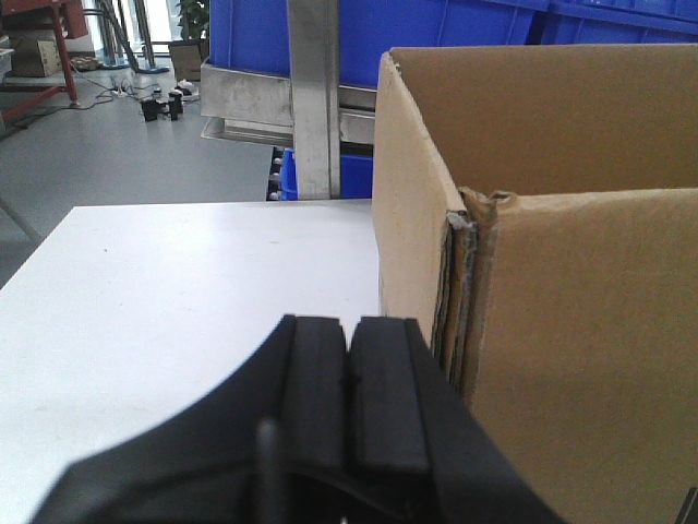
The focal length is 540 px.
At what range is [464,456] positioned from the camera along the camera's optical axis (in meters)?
0.070

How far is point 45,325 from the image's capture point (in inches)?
20.75

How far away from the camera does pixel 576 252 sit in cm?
15.6

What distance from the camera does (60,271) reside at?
613 mm

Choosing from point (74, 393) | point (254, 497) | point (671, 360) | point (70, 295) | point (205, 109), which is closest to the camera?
point (254, 497)

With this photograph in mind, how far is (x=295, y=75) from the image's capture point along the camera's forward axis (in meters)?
0.709

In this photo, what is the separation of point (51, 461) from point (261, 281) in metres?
0.266

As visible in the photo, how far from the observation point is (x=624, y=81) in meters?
0.425

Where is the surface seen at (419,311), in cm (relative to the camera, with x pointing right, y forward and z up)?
(3.2, 20.8, -2.8)

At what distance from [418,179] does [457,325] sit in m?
0.069

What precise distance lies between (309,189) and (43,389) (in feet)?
1.432

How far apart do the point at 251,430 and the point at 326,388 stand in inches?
0.66

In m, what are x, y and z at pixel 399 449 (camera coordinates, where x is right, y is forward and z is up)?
(0.008, 0.072, -0.028)

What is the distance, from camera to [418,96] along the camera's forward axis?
16.55 inches

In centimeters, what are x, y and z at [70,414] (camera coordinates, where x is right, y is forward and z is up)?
(-21.2, 43.1, -14.0)

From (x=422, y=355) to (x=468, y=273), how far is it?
0.228 ft

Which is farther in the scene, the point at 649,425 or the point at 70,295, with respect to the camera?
the point at 70,295

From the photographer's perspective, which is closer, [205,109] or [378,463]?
[378,463]

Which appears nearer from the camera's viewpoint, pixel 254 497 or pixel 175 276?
pixel 254 497

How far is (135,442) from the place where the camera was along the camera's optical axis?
0.068 meters

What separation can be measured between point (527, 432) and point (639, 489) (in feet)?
0.207

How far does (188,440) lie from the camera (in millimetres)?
68

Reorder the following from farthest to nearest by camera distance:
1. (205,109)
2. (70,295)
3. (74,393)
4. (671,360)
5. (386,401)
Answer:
(205,109) > (70,295) > (74,393) > (671,360) > (386,401)
